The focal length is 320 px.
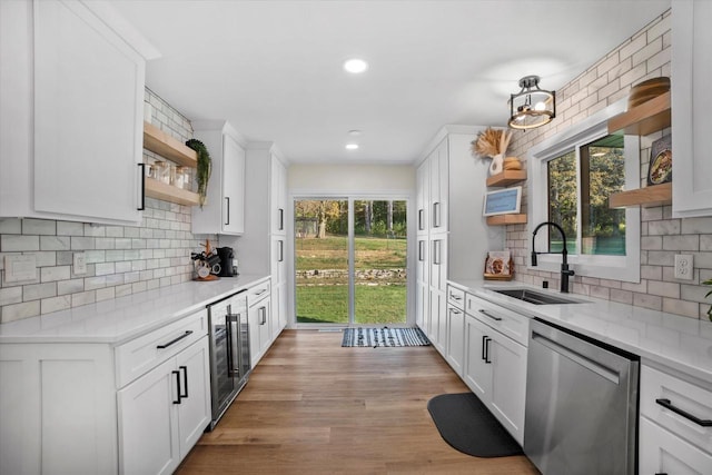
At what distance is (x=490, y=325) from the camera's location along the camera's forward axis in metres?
2.30

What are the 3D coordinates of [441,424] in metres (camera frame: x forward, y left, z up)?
(2.28, -0.60, -1.31)

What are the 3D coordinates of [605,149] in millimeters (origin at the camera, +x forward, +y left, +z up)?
(2189, -1684, 592)

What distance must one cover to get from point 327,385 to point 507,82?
2850 mm

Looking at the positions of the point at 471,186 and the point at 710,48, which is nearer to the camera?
the point at 710,48

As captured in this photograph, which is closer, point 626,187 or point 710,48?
point 710,48

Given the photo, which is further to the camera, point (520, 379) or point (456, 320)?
point (456, 320)

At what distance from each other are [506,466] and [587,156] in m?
2.12

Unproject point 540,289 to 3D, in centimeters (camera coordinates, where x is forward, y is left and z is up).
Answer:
(259, -147, -42)

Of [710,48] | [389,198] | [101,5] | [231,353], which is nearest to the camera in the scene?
[710,48]

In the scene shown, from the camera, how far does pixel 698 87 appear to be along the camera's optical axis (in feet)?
4.02

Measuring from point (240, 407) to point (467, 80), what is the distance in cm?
299

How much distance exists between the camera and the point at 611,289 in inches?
79.7

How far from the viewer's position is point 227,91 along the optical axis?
2576mm

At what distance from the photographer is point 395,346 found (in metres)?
3.94

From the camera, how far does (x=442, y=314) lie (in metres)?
3.45

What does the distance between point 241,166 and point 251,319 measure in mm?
1788

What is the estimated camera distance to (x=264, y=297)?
3441 millimetres

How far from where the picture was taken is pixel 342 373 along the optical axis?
3145mm

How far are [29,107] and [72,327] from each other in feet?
2.96

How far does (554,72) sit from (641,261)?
1.40 meters

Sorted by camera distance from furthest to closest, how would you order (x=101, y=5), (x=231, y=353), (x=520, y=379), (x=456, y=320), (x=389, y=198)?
(x=389, y=198), (x=456, y=320), (x=231, y=353), (x=520, y=379), (x=101, y=5)

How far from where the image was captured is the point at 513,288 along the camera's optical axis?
265cm
